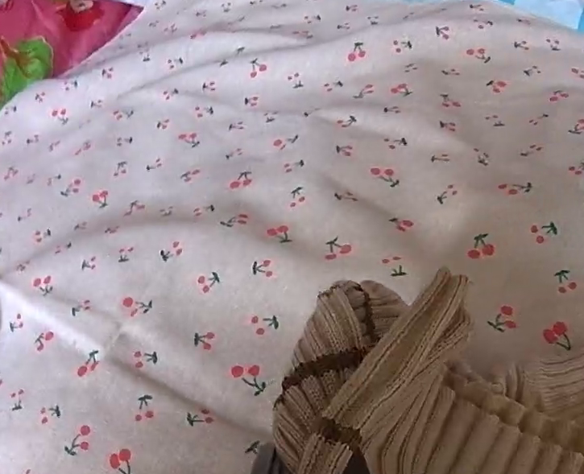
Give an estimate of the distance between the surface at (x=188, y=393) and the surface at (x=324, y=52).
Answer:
28.7cm.
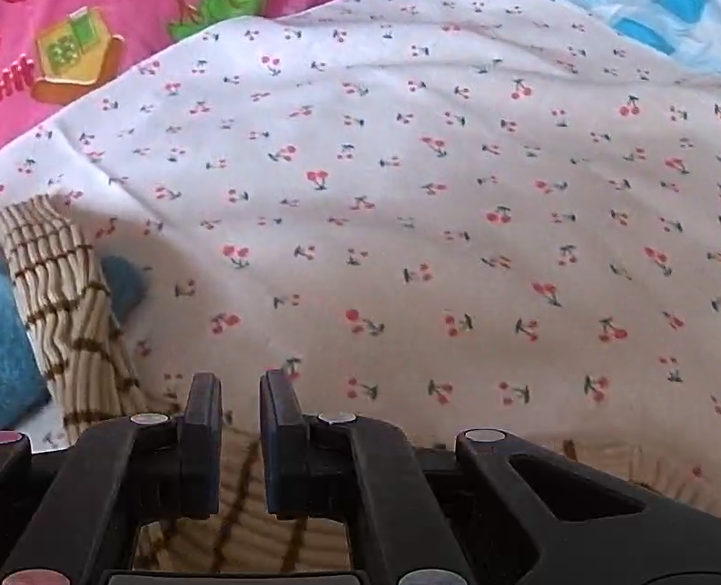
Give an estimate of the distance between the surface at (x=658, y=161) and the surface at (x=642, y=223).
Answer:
6.5cm.
